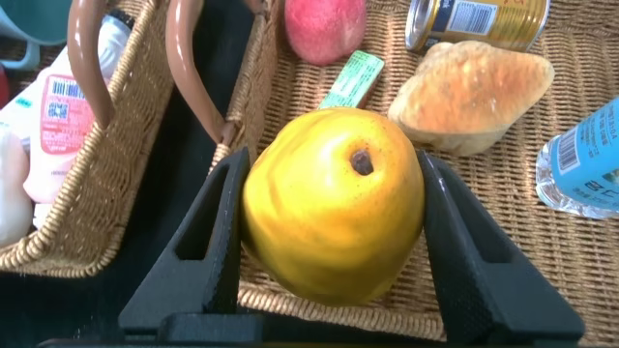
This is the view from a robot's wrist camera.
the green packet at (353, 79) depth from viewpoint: 0.26 meters
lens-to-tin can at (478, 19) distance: 0.24 meters
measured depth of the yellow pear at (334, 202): 0.09 meters
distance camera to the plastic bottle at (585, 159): 0.20 meters
